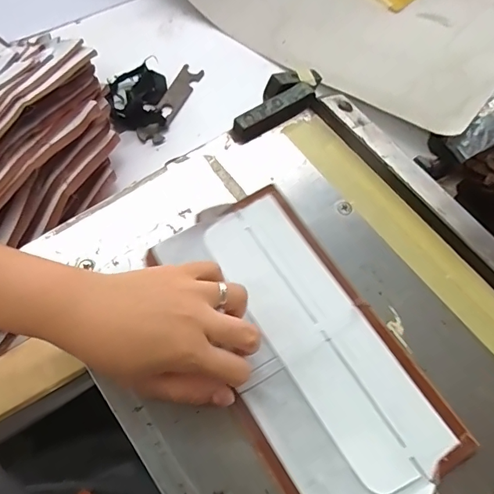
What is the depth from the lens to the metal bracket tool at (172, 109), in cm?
56.7
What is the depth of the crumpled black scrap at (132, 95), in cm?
55.8
